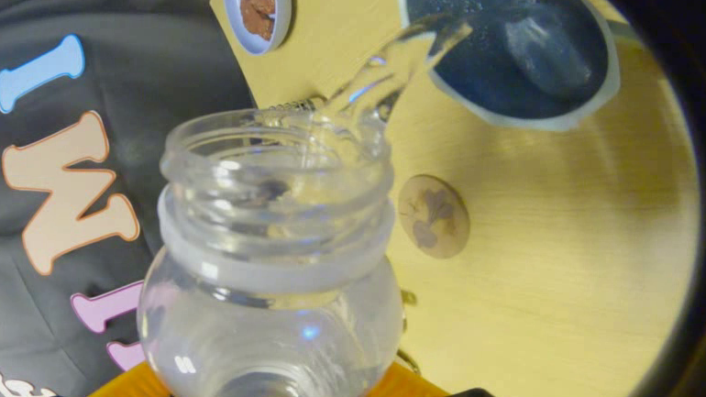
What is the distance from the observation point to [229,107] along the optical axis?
609 mm

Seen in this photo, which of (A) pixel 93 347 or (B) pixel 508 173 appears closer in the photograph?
(B) pixel 508 173

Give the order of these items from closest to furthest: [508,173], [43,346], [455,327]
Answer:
1. [508,173]
2. [455,327]
3. [43,346]

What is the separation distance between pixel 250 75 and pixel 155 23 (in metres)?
0.367

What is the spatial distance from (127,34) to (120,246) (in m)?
0.605

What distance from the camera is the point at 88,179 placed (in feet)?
1.517

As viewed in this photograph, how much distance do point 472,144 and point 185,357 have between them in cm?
21.4

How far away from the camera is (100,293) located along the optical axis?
466mm

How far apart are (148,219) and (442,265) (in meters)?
0.581

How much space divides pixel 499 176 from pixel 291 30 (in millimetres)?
305

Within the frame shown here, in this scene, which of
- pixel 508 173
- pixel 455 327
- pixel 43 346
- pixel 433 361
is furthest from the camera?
pixel 43 346

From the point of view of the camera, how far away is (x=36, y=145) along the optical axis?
389 millimetres

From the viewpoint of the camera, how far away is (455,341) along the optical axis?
27.6 cm

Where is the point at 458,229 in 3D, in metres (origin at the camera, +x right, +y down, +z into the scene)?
(0.090, 0.027, 0.239)

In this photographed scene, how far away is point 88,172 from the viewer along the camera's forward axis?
462 millimetres

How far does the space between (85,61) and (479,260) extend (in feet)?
2.851

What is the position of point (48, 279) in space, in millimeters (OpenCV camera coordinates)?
(-683, 205, 396)

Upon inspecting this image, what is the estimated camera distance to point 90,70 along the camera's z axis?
0.445 meters

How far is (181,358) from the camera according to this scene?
6.3cm

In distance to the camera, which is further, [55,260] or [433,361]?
[55,260]

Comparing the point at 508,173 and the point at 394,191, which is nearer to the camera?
the point at 508,173

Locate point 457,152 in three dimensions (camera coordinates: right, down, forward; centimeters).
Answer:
(8.0, -4.0, 21.7)

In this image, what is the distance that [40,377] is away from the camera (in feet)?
1.065
